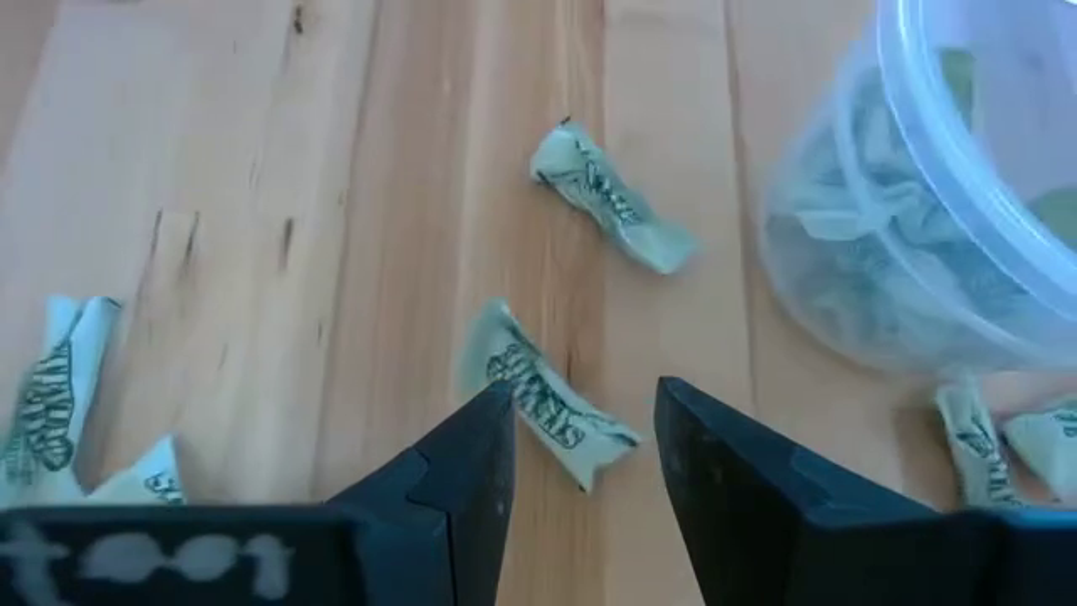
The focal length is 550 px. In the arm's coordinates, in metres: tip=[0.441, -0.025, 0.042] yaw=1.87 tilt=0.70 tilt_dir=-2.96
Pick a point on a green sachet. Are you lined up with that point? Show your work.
Green sachet: pixel (584, 436)
Spot straight below the gripper: (568, 426)
Error right in the image: about 0.004 m
Error up in the image: about -0.002 m
Image right, in the arm's axes = (cos(yaw), sin(yaw)) = (cos(1.87), sin(1.87)) = (-0.295, 0.956)
Image up, in the arm's axes = (-sin(yaw), cos(yaw)) = (-0.956, -0.295)
Move = error right * image right + error up * image up = 0.004 * (-0.295, 0.956) + (-0.002) * (-0.956, -0.295) = (0.001, 0.004) m
Goal = tip + move = (0.441, -0.025) + (0.001, 0.004) = (0.442, -0.021) m
Distance to move = sqrt(0.001^2 + 0.004^2) = 0.004 m
Lined up (within 0.02 m)? 0.004 < 0.02, so yes
